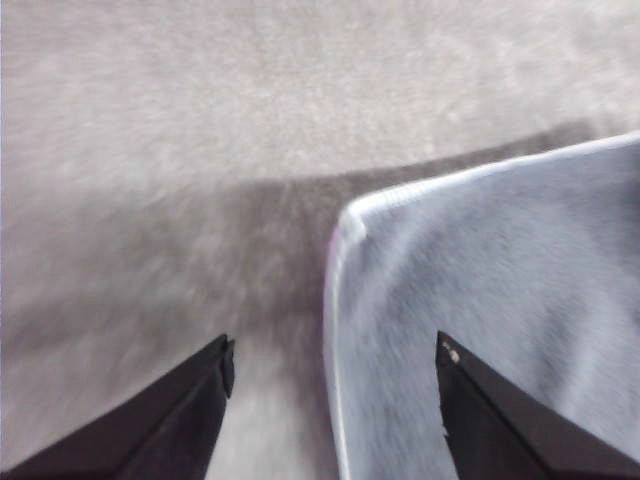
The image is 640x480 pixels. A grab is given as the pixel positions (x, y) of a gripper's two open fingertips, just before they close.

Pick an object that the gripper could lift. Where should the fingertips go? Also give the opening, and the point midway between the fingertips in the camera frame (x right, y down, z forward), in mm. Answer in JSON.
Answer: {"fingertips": [[393, 161], [421, 225]], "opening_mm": 29, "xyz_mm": [31, -19, 186]}

